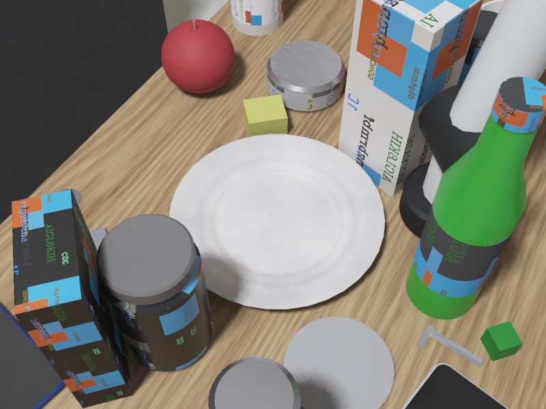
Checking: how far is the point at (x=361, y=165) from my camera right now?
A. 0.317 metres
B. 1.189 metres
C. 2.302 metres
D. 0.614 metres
D
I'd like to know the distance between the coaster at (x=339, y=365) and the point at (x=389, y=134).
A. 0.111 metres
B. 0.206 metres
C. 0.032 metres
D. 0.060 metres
B
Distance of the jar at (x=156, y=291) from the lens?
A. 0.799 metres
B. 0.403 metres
B
